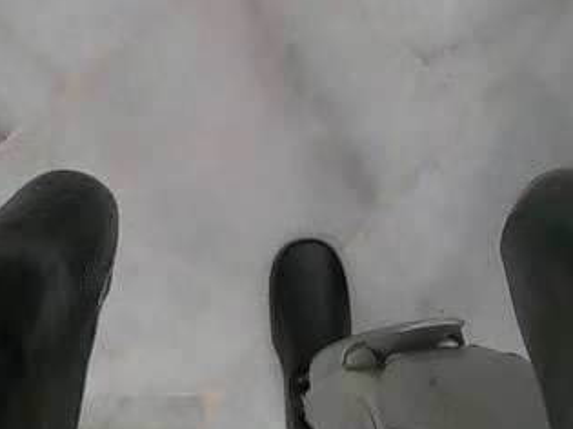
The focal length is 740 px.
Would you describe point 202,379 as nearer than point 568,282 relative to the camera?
No

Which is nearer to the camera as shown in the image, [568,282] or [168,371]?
[568,282]

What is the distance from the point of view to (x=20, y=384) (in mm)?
64

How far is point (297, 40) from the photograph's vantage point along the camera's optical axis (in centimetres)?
63.8

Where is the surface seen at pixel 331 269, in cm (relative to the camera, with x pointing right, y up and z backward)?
(3.7, -4.6, -62.2)

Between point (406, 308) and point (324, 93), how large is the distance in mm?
200

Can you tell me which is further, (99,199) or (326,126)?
(326,126)

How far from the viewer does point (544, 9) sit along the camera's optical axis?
65.5 centimetres

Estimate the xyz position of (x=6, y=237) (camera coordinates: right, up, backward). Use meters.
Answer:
(-0.031, -0.002, -0.081)

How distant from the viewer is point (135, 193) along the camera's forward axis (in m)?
0.630

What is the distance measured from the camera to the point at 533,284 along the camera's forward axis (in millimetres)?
95

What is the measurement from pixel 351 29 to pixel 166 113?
17.7 centimetres

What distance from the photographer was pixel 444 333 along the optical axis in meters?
0.338

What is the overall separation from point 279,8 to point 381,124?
134 millimetres

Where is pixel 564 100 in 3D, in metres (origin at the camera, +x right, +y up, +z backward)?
(0.245, 0.101, -0.658)

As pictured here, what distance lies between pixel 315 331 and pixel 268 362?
0.225ft

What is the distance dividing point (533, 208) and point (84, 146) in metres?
0.566

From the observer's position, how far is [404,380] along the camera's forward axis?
0.296 metres

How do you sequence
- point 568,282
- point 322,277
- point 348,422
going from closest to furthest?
1. point 568,282
2. point 348,422
3. point 322,277

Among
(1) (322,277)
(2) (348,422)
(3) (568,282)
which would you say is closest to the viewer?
(3) (568,282)

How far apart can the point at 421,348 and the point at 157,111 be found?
0.372m

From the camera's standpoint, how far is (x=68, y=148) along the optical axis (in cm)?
62.2

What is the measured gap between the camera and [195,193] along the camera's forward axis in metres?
0.635
